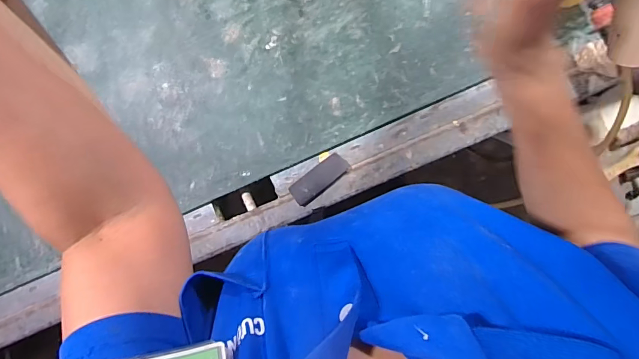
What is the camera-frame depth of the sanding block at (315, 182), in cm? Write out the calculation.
Edges: (294, 199), (345, 159)
Physical span across the line of sight ≈ 10.7 cm
Span in pixels = √((345 − 294)² + (199 − 159)²) = 65 px
Focal length ≈ 400 px
Depth = focal length × physical span / span in pixels = 400 × 10.7 / 65 = 65.8 cm
